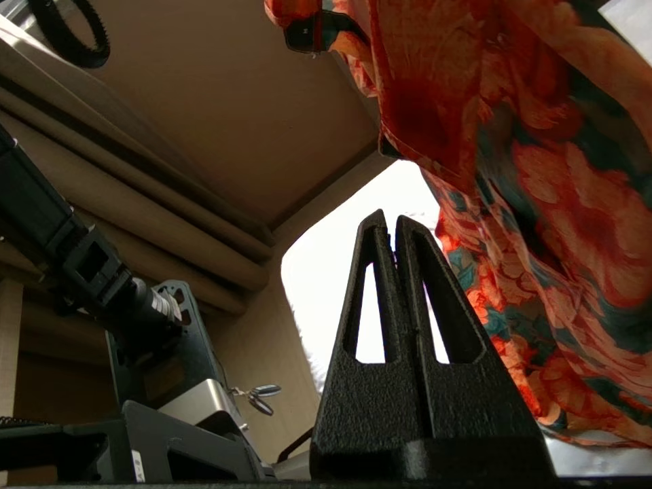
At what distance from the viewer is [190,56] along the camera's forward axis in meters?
1.321

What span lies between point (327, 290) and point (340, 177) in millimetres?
996

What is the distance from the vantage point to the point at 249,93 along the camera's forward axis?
1.469 metres

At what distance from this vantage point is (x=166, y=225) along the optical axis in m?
1.459

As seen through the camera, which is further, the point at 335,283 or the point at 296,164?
the point at 296,164

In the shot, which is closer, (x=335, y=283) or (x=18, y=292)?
(x=335, y=283)

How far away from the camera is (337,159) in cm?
178.4

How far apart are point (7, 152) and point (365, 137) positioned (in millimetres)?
1437

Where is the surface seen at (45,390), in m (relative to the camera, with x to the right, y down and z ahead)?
(-1.000, 0.522, 1.630)

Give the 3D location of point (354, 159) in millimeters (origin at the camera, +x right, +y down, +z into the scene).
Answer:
(121, -354, 1812)

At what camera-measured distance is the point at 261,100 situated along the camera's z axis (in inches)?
59.05

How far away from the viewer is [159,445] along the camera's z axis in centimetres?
39.7

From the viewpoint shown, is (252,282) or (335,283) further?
(252,282)

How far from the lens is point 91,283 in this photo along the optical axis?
572mm

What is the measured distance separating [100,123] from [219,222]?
52.7 centimetres

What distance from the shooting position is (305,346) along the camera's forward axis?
874mm

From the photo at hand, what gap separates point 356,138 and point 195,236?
28.51 inches

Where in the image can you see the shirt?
(568, 203)
